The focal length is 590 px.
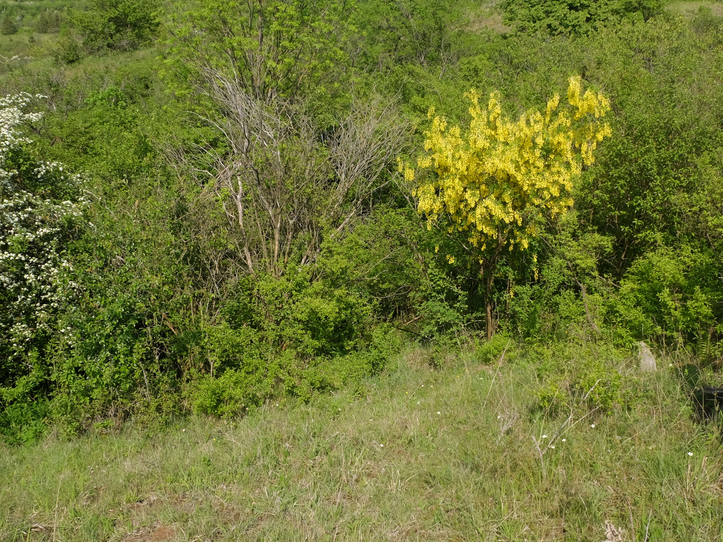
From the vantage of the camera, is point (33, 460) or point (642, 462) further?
point (33, 460)

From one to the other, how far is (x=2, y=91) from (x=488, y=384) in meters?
24.8

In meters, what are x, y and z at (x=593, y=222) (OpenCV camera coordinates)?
(3.98, -0.84, 9.83)

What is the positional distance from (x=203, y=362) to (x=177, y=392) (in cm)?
68

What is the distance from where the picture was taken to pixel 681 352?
695 centimetres

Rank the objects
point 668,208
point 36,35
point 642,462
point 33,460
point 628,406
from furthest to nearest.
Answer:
point 36,35, point 668,208, point 33,460, point 628,406, point 642,462

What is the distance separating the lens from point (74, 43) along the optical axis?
39.2m

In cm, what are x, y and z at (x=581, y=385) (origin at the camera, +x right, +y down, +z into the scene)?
(200, 104, 523)

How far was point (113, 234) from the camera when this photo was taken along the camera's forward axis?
9.31 m

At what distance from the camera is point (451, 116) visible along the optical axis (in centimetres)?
1326

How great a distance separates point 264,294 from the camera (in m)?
9.46

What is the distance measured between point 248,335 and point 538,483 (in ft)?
19.0

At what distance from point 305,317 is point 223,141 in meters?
6.07

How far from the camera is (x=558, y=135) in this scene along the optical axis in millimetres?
8133

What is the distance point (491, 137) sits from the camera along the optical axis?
7.81 metres

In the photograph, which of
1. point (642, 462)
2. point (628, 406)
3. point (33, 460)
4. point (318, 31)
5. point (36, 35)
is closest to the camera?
point (642, 462)

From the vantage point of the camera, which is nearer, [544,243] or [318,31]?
[544,243]

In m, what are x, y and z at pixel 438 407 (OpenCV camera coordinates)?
(0.82, 1.46, 6.26)

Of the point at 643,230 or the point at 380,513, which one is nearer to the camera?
the point at 380,513

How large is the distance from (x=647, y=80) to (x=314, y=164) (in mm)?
6840

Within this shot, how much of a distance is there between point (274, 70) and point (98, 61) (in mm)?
25787

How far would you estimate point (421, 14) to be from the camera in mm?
18699

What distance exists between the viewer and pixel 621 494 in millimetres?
3995
